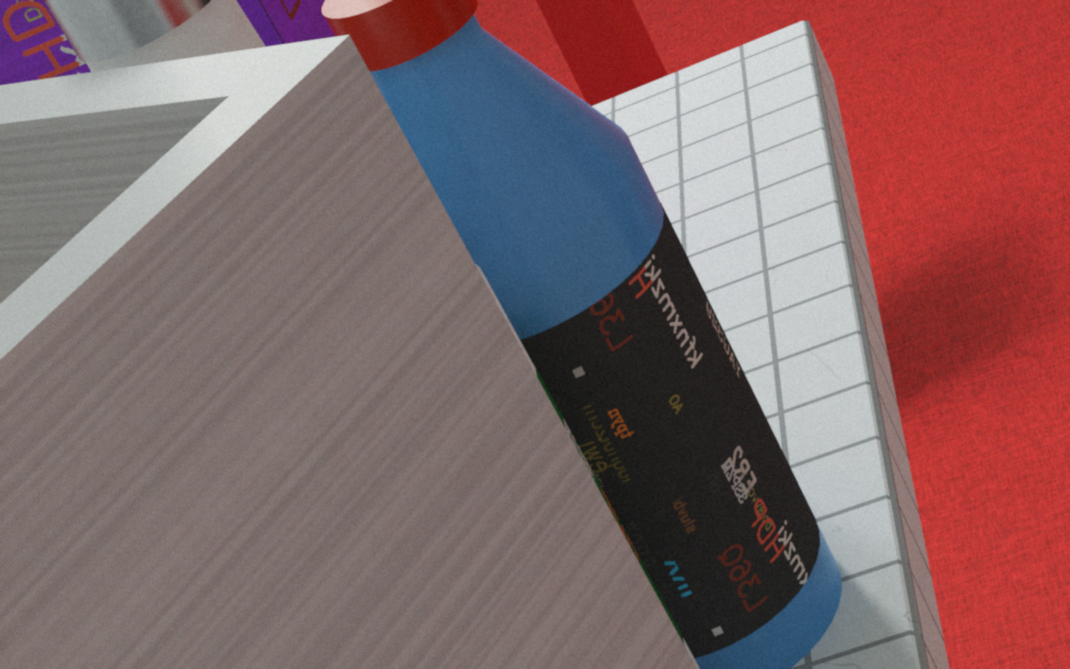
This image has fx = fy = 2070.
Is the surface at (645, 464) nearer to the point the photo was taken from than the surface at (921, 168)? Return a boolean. true
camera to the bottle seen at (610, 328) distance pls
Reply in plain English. Approximately 0.441 metres.
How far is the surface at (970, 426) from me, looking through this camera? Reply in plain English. The depth is 1.871 metres.
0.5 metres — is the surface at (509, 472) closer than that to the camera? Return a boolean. true
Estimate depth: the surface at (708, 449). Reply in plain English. The depth is 0.461 metres.
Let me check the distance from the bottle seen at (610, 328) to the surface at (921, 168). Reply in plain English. ~1.908 metres
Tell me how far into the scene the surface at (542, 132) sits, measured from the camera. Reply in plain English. Somewhere near 0.432 metres.
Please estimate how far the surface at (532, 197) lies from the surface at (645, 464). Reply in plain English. Around 0.068 metres.
